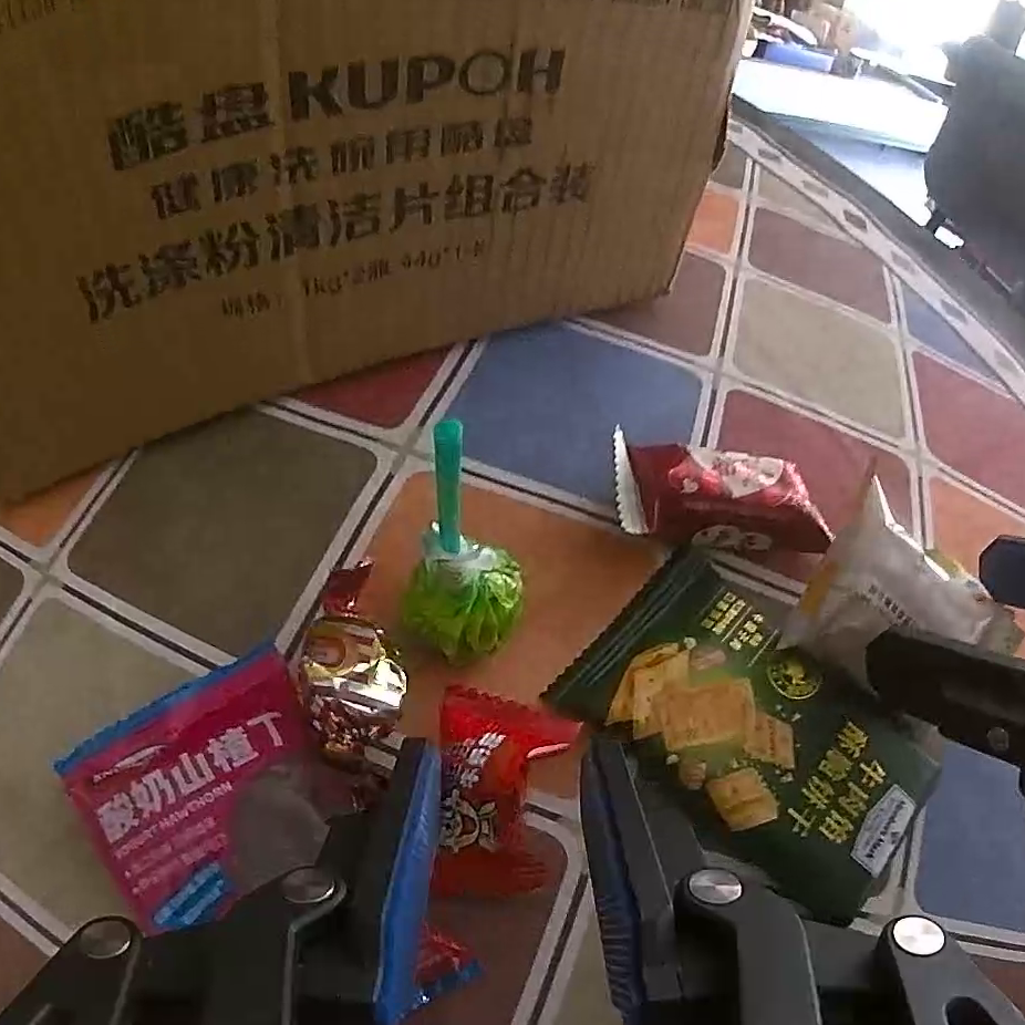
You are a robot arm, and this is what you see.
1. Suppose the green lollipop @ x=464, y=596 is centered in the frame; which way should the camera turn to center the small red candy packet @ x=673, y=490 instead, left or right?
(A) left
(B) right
B
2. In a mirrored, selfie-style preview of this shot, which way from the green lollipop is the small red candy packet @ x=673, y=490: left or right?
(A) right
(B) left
B
